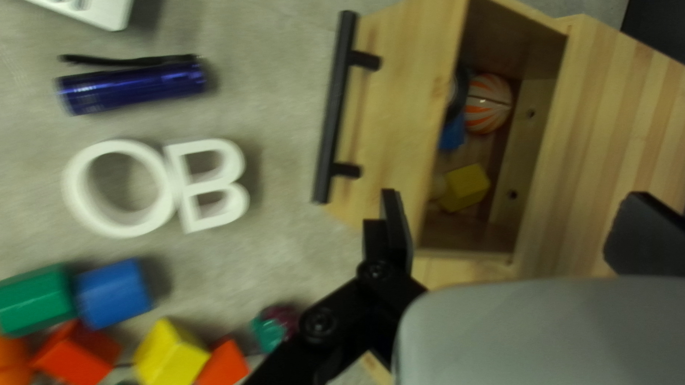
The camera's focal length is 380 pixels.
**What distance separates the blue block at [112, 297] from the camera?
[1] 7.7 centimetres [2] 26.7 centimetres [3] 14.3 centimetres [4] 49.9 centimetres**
[2] 26.7 centimetres

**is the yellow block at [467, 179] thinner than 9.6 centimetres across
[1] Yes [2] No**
[1] Yes

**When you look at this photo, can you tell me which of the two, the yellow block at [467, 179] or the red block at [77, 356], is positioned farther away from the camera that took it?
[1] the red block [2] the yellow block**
[2] the yellow block

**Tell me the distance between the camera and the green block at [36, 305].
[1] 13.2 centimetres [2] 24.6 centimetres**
[2] 24.6 centimetres

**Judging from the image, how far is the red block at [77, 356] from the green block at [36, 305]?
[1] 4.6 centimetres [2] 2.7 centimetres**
[1] 4.6 centimetres

